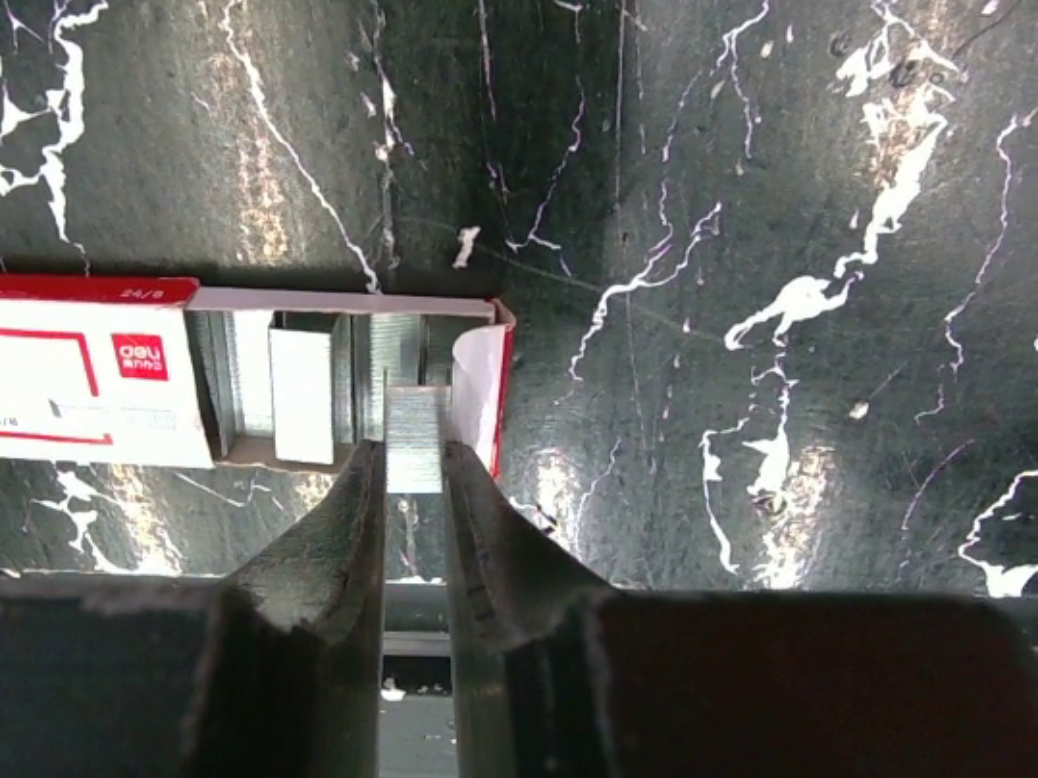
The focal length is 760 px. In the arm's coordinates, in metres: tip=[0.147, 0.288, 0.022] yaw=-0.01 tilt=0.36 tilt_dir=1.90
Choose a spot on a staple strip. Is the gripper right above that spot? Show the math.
Staple strip: at (418, 413)
Going straight down, the gripper lands at: (420, 468)
Error right in the image ≈ 0.000 m
Error up in the image ≈ 0.012 m
Image right, in the arm's axes = (cos(yaw), sin(yaw)) = (cos(-0.01), sin(-0.01)) = (1.000, -0.010)
Image up, in the arm's axes = (-sin(yaw), cos(yaw)) = (0.010, 1.000)
Move = error right × image right + error up × image up = 0.000 × (1.000, -0.010) + 0.012 × (0.010, 1.000) = (0.000, 0.012) m
Goal = tip + move = (0.147, 0.288) + (0.000, 0.012) = (0.147, 0.300) m
Distance to move = √(0.000² + 0.012²) = 0.012 m
Lined up (within 0.02 m)? 0.012 < 0.02, so yes
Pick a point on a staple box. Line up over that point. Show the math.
Staple box: at (37, 391)
Going straight down, the gripper lands at: (420, 468)
Error right in the image ≈ -0.077 m
Error up in the image ≈ 0.012 m
Image right, in the arm's axes = (cos(yaw), sin(yaw)) = (cos(-0.01), sin(-0.01)) = (1.000, -0.010)
Image up, in the arm's axes = (-sin(yaw), cos(yaw)) = (0.010, 1.000)
Move = error right × image right + error up × image up = -0.077 × (1.000, -0.010) + 0.012 × (0.010, 1.000) = (-0.077, 0.013) m
Goal = tip + move = (0.147, 0.288) + (-0.077, 0.013) = (0.070, 0.301) m
Distance to move = √((-0.077)² + 0.013²) = 0.078 m
Lined up already (within 0.02 m)? 0.078 ≥ 0.02, so no
